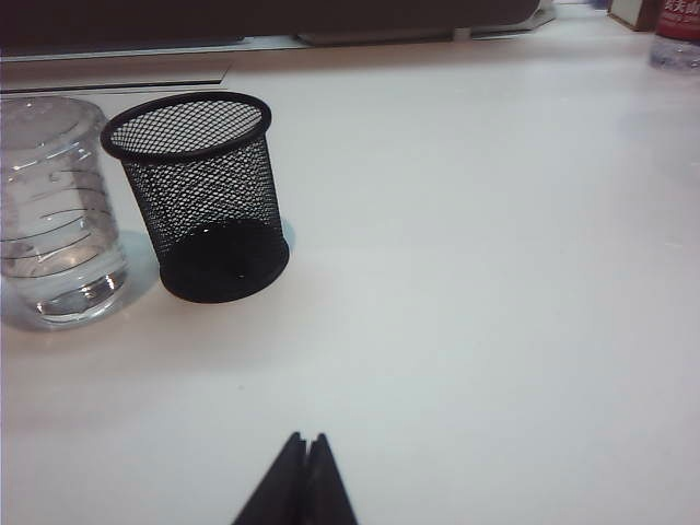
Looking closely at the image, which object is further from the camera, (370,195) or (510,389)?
(370,195)

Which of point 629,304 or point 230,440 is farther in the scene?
point 629,304

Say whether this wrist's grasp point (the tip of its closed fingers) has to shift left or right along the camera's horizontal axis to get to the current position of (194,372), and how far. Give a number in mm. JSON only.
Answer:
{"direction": "left", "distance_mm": 75}

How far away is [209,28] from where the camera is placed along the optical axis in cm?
70.2

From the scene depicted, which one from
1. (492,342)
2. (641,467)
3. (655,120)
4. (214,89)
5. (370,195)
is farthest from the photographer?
(214,89)

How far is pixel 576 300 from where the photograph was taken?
293mm

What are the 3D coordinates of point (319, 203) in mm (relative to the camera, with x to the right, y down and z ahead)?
(-28, -44, 386)

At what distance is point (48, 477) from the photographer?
216mm

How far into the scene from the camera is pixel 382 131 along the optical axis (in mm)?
486

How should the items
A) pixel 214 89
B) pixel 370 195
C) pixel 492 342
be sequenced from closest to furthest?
pixel 492 342 < pixel 370 195 < pixel 214 89

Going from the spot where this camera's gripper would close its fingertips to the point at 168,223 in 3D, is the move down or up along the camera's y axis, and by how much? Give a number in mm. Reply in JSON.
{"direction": "up", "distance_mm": 57}

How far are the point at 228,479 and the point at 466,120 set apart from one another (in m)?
0.41

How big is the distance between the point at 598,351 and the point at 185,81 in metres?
0.56

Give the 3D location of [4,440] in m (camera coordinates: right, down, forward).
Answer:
(-0.164, 0.083, 0.231)

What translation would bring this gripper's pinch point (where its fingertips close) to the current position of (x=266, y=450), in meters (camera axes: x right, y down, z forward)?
(-0.031, 0.047, 0.127)

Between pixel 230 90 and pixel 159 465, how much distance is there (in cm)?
47.9

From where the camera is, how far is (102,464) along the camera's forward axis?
0.22 meters

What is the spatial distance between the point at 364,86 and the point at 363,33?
6.71 inches

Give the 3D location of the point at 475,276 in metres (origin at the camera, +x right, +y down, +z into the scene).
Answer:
(0.074, 0.010, 0.311)

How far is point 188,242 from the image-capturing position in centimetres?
27.9

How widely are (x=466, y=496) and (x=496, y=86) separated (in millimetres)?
485

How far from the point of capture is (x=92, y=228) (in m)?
0.27

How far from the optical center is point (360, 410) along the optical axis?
23.7 centimetres

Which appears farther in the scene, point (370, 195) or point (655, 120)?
point (655, 120)

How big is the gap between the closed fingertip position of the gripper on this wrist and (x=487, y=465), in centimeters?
14.4

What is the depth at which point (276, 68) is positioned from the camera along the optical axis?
0.65 metres

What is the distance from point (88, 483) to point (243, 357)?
8.8 centimetres
